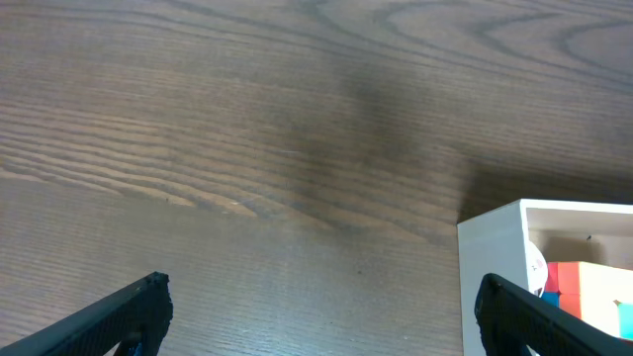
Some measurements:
Where along the depth axis is the spot at pixel [259, 175], counting from the camera in centimeters? Round it. Digits only.
32
At what distance from the camera does the spot at pixel [207, 49] appear in centimeters? Round it. Digits only.
36
Let me know whether the spot at pixel [15, 217] is farther from the camera than 70 centimeters. Write 1 for yes and 0 for no.
0
19 centimeters: is the spot at pixel [115, 192] farther than that from the camera? Write 1 for yes and 0 for no.
1
How far into the scene is the spot at pixel [84, 318], counting from the camera in centimeters? Round it. Digits only.
7
what is distance of the spot at pixel [509, 52] to the camera
Measure in centimeters. Round it. Digits only.
35
